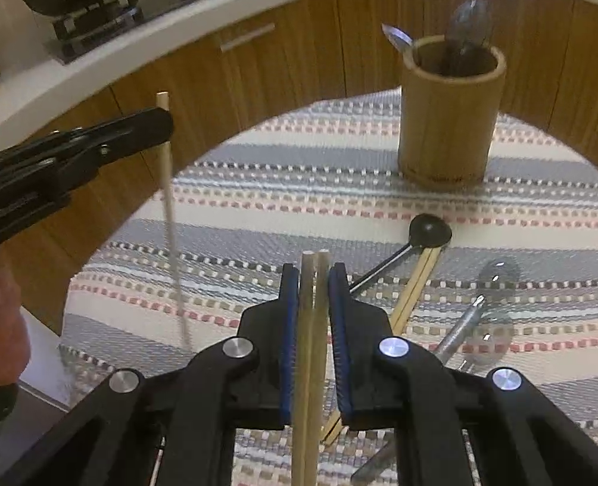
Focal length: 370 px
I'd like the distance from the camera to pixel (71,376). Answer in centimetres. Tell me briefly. From the lens, pixel (71,376) is about 26.7 centimeters away.
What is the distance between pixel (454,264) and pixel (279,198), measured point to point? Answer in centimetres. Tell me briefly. Going straight from pixel (454,264) to pixel (279,198) covers 17.7 centimeters.
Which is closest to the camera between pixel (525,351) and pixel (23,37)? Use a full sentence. Of pixel (525,351) and pixel (23,37), the camera is closer to pixel (525,351).
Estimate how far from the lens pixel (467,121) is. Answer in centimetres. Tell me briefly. Pixel (467,121) is at a depth of 26.6 centimeters.
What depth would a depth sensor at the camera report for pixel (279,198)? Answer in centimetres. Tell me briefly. The photo places pixel (279,198) at a depth of 35.9 centimeters.
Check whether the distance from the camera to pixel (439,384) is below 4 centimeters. no
